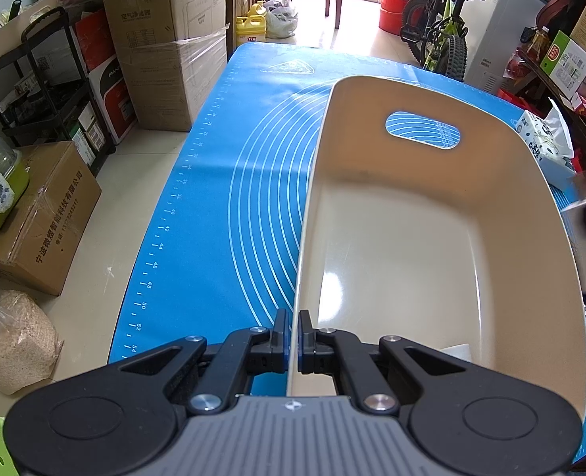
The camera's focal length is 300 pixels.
Depth-wise, how much farther is the point at [425, 208] than the point at [132, 300]? Roughly is fine.
Answer:
~3 inches
Depth-wise, how much farther is the point at [154, 114] than the point at [364, 249]? Roughly is fine.
Answer:
~26 inches
Depth-wise, how much farther is the point at [74, 124] than the point at [375, 95]? Roughly is fine.
Answer:
~18 inches
How far does the camera sit from the point at [257, 209]? Roughly is fine.
Answer:
~11 inches
